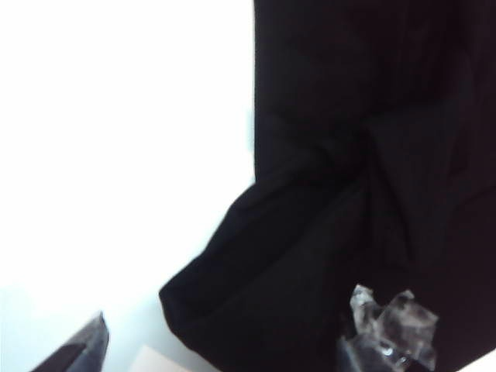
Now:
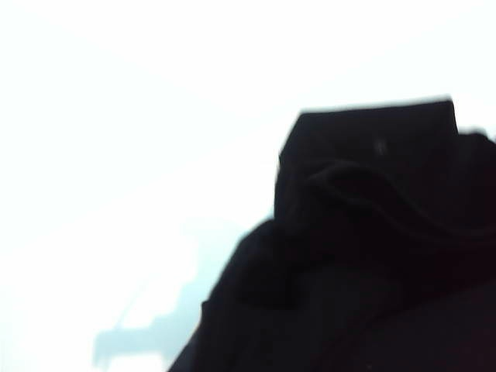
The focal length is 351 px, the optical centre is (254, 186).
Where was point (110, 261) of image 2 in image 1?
out of view
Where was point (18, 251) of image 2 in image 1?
out of view
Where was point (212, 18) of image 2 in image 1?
out of view
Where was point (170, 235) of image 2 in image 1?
out of view
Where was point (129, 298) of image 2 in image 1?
out of view
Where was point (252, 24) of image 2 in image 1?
out of view
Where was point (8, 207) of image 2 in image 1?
out of view
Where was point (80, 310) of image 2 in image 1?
out of view
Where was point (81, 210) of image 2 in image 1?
out of view
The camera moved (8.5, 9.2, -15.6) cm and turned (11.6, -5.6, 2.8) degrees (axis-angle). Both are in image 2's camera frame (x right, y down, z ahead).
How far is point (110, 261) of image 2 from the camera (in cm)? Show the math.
Same point in image 1: out of view, so can't triangulate
Estimated depth ≈ 27.8 cm
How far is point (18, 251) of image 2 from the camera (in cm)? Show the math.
Same point in image 1: out of view, so can't triangulate
Estimated depth ≈ 26.4 cm
